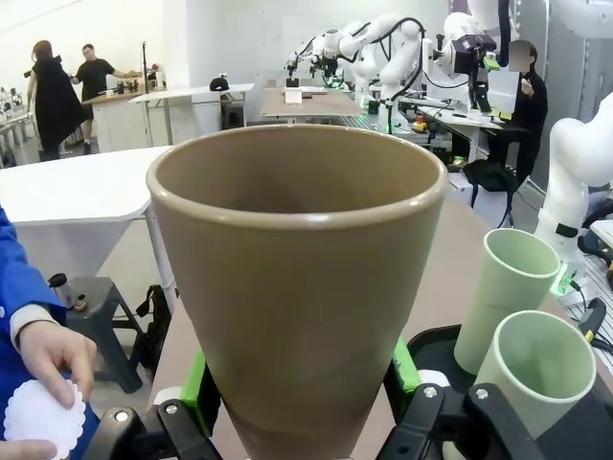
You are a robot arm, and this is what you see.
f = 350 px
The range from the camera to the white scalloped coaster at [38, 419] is 202 millimetres.
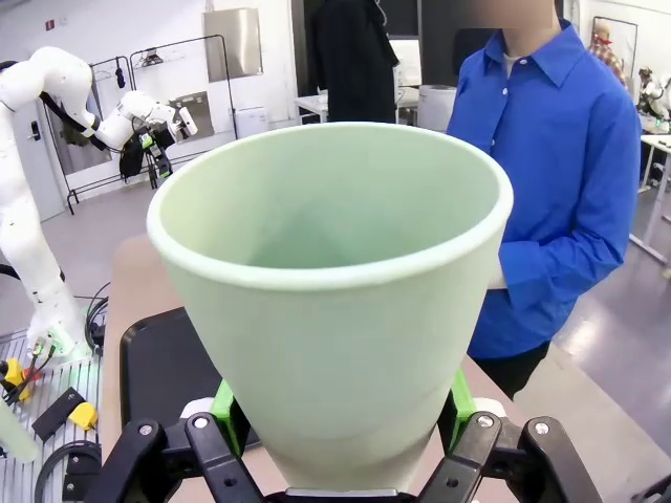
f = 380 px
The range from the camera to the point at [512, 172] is 587 millimetres.
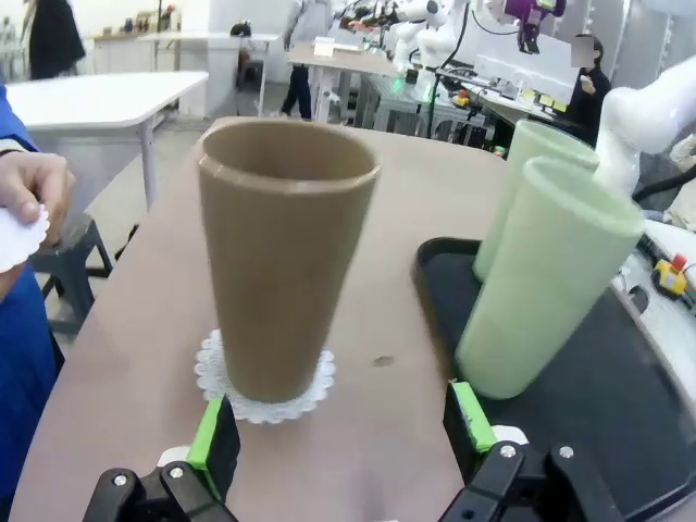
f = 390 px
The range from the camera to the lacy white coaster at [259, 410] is 240 millimetres.
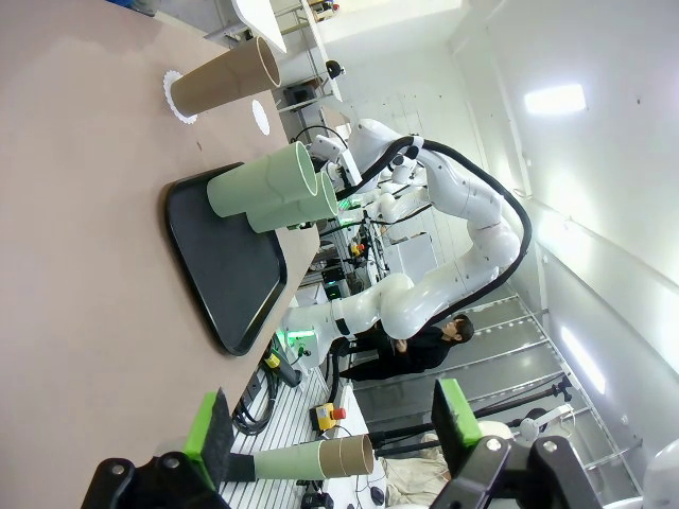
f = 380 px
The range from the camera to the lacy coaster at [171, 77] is 526 millimetres.
